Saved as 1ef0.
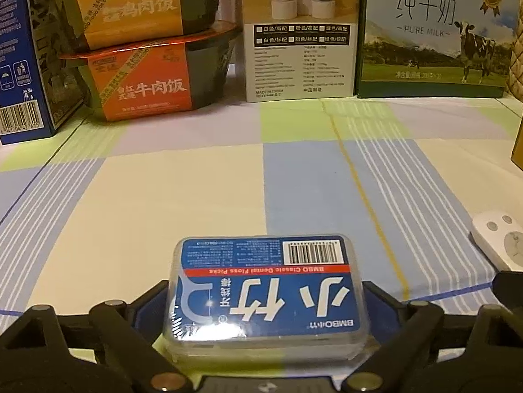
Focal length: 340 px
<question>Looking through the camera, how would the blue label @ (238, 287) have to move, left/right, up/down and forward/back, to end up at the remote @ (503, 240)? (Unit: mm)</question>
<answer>161 millimeters right, 10 millimeters up and 43 millimeters forward</answer>
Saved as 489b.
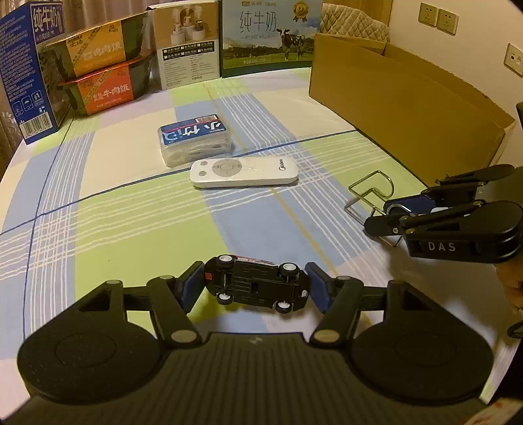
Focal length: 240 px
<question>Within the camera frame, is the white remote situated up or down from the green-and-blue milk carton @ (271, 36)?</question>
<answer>down</answer>
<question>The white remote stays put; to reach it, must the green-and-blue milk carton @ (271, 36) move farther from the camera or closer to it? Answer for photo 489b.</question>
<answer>closer</answer>
